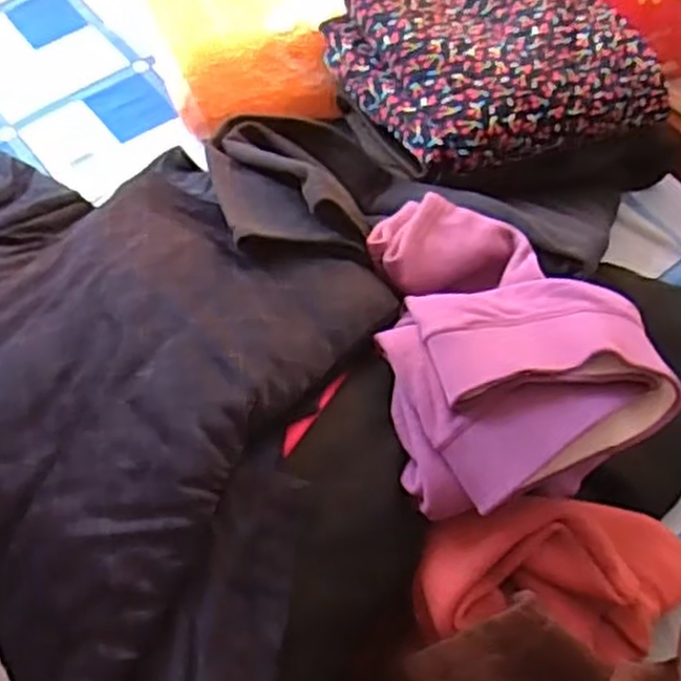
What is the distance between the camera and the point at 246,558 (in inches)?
24.15

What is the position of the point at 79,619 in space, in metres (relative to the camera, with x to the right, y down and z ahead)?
(-0.188, 0.201, 0.594)

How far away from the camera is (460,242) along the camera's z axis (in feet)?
2.579

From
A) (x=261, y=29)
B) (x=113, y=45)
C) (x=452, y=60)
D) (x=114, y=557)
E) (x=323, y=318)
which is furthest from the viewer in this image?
(x=113, y=45)

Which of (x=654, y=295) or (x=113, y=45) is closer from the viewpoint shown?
(x=654, y=295)

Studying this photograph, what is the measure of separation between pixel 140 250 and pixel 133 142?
0.366 metres

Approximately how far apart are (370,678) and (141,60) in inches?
33.82

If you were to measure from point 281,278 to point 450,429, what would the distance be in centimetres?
19.1

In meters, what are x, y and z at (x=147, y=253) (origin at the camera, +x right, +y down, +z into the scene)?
(-0.171, -0.077, 0.732)

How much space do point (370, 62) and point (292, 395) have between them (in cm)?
45.3

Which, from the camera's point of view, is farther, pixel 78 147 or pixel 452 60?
pixel 78 147

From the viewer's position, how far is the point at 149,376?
0.650m

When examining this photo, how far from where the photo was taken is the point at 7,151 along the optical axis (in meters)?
1.047

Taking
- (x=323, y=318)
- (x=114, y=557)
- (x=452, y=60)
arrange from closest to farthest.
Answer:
1. (x=114, y=557)
2. (x=323, y=318)
3. (x=452, y=60)

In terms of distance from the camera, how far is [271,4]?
3.382ft

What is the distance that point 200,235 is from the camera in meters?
0.742

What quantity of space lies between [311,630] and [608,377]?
31.3cm

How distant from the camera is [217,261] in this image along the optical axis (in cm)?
70.4

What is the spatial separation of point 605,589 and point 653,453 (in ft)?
0.497

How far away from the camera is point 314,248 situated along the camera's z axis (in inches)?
28.06

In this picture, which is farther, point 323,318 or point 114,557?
point 323,318

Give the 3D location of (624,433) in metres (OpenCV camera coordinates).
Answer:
(0.237, 0.078, 0.664)

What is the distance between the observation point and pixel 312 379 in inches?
25.99
